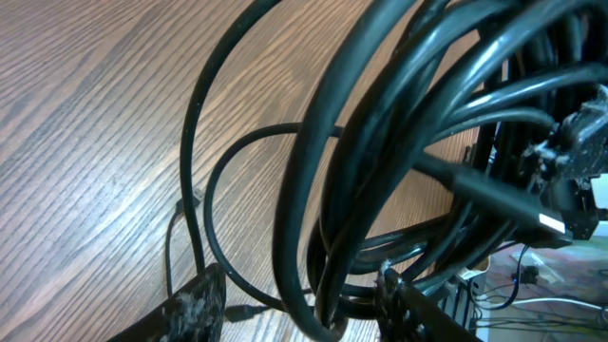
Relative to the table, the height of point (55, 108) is 0.0 centimetres.
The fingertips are 23.0 centimetres off the table.
